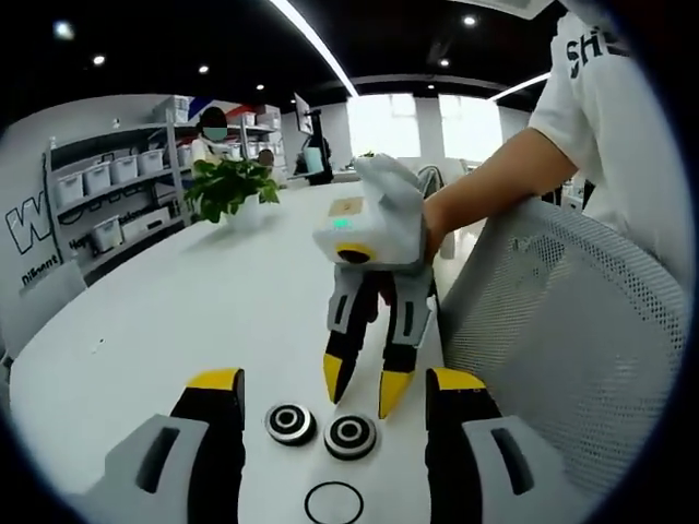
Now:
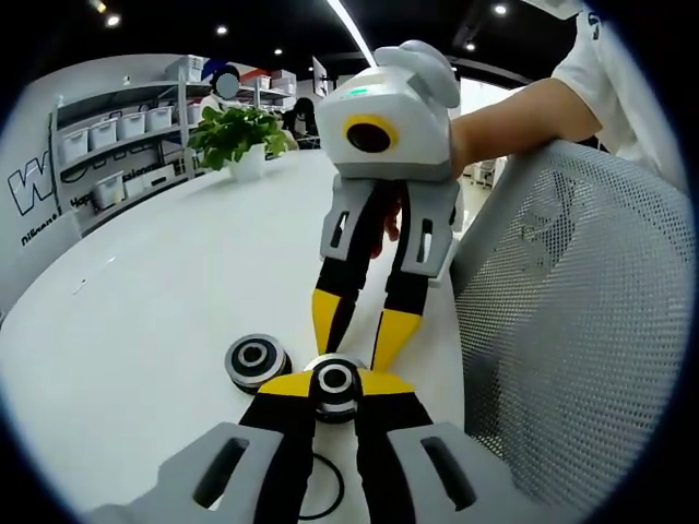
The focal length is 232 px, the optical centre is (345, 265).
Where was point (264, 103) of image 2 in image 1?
[251, 140]
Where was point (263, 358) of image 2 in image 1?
[295, 420]
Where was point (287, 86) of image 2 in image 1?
[272, 121]
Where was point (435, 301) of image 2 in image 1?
[425, 354]
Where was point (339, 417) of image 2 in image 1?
[356, 455]
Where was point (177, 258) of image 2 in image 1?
[194, 324]
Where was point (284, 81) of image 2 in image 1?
[269, 116]
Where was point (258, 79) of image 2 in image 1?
[243, 116]
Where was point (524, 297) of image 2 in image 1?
[499, 348]
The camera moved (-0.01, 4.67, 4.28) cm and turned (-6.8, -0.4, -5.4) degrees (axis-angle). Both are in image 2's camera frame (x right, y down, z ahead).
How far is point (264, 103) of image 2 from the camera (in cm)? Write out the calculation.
Same point in image 1: (251, 140)
Lens distortion: too large to triangulate
Estimated depth ≈ 331.0 cm
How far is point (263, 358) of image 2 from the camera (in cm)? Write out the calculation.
Same point in image 1: (295, 420)
Lens distortion: too large to triangulate
Estimated depth ≈ 12.8 cm
